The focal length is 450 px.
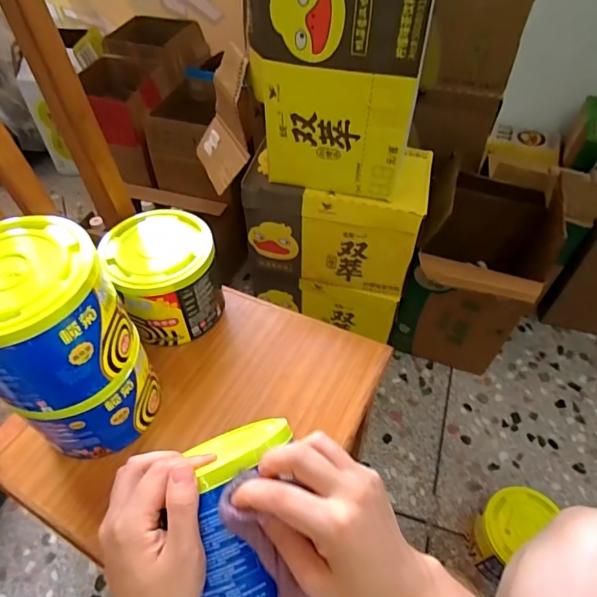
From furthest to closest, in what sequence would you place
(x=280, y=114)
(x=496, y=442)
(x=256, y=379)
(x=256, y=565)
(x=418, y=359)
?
(x=418, y=359) → (x=496, y=442) → (x=280, y=114) → (x=256, y=379) → (x=256, y=565)

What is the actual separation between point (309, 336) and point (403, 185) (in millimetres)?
335

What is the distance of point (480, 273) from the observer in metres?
0.781

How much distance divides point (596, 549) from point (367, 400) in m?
0.251

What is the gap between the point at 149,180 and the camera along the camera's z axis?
1.084 m

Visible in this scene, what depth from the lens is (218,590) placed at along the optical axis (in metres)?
0.309

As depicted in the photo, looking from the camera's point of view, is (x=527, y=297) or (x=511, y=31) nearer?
(x=527, y=297)

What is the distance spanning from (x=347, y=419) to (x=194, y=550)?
0.862ft

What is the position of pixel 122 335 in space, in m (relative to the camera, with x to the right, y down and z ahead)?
(-0.168, 0.035, 0.433)

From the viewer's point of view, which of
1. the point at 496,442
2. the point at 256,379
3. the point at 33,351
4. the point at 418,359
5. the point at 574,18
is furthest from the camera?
the point at 574,18

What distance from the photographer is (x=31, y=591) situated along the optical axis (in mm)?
776

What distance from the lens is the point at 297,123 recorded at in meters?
0.680

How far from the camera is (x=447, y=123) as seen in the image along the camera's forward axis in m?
1.002

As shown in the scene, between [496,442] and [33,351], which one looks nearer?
[33,351]

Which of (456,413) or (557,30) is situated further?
(557,30)

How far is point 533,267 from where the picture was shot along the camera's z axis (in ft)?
2.962

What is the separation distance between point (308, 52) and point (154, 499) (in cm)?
55.7

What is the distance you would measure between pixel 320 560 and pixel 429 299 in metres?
0.691

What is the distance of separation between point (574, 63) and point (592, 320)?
0.727m

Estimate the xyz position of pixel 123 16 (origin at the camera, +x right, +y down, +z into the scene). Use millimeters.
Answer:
(-506, -818, 1315)

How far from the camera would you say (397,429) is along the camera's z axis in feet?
3.126

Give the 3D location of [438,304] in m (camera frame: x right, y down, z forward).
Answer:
(0.279, 0.012, 0.908)

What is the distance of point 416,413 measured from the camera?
3.211 feet
